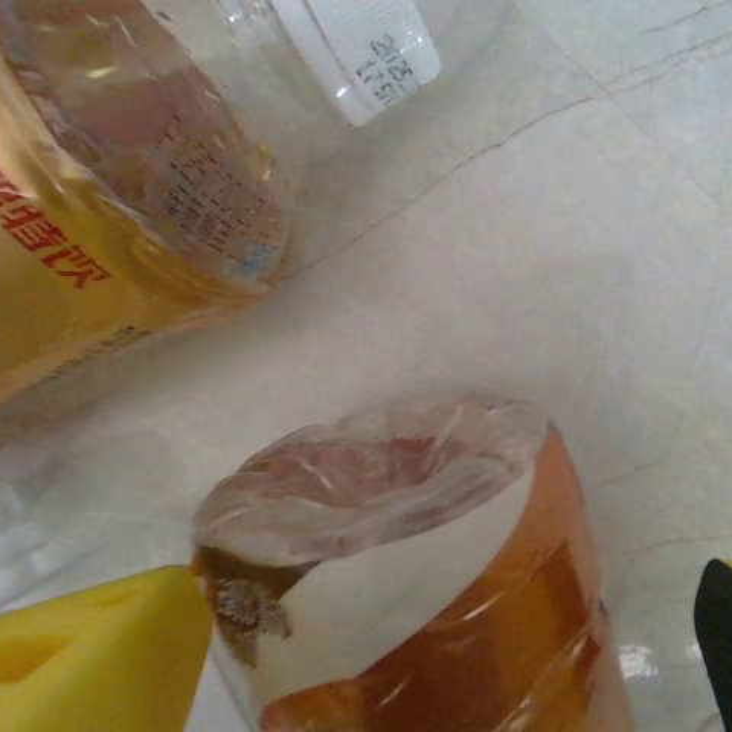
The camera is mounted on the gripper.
Q1. For 'the gripper does not have the bottle at (144, 136) on its ___ side' to be inaccurate in the camera view, which word goes in the blank, right or left?
A1. left

Q2. In an upside-down mirrored copy of this picture, flipped only top to bottom, which half holds the bottle at (144, 136): left or right?
A2. left

